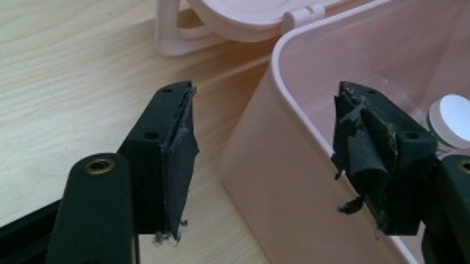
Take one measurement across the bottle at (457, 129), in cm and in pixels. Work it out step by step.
Physical size ≈ 3.9 cm
Endpoints: (444, 98), (466, 148)
Apparent size = √((466 - 444)² + (148 - 98)²) = 55 px
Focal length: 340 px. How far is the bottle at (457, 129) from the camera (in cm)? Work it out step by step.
Depth = focal length · physical size / apparent size = 340 · 3.9 / 55 = 24.1 cm
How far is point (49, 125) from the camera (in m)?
0.226
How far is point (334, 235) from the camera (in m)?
0.142
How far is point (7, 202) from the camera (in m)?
0.197
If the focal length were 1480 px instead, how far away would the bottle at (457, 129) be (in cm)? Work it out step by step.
Depth = focal length · physical size / apparent size = 1480 · 3.9 / 55 = 104.9 cm
